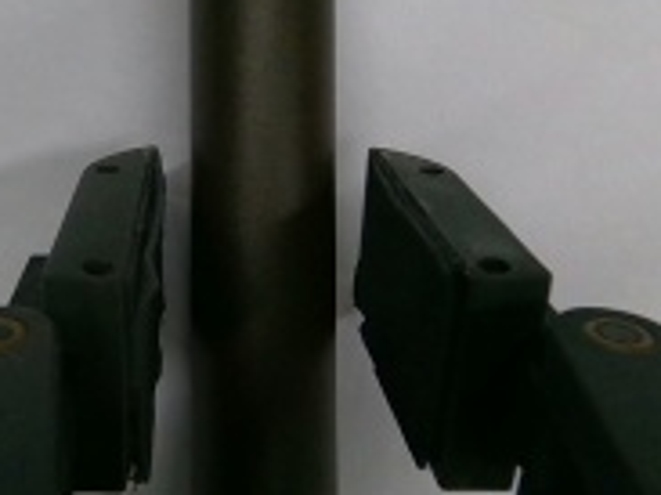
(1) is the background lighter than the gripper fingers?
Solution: yes, the background is much lighter than the fingers.
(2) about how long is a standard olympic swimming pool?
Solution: an olympic pool is 50 meters long.
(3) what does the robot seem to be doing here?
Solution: it looks like it's lining up its gripper to grab something.
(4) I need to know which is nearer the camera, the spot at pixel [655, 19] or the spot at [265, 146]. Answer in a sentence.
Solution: That would be the spot at [265, 146].
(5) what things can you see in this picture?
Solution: two black gripper fingers, a dark cylindrical bar, a pale plain background
